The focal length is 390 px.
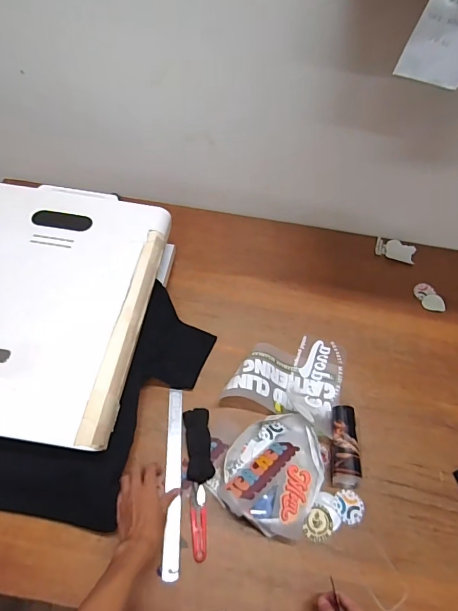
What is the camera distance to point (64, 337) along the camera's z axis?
67.2cm

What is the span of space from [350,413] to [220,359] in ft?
0.95

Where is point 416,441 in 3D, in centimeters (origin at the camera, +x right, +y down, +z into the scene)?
(37.6, 27.2, 78.6)

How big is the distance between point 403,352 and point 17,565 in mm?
844

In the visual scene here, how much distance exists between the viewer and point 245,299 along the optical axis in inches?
37.16

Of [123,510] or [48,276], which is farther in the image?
[48,276]

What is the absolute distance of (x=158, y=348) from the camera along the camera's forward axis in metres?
0.80

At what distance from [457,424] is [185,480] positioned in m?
0.57

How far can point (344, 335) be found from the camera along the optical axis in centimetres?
91.0

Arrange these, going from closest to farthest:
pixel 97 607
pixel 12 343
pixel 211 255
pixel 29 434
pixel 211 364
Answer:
1. pixel 97 607
2. pixel 29 434
3. pixel 12 343
4. pixel 211 364
5. pixel 211 255

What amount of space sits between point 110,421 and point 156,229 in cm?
39.2

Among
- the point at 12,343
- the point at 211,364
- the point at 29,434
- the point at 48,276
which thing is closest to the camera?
the point at 29,434

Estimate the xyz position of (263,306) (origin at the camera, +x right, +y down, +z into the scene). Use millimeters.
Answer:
(82, 2, 932)

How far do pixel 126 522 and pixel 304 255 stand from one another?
0.74 metres

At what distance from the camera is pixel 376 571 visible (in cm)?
66.6

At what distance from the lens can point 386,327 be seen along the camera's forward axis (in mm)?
934

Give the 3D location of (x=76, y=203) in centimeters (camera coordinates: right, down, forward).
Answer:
(-32.3, -21.6, 83.1)

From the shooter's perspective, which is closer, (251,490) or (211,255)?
(251,490)

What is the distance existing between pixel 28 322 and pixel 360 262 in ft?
2.62

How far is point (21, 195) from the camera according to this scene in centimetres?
83.2

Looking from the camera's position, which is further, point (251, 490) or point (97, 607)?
point (251, 490)

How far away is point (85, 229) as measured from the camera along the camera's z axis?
0.80m

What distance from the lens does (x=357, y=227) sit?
115.1 cm
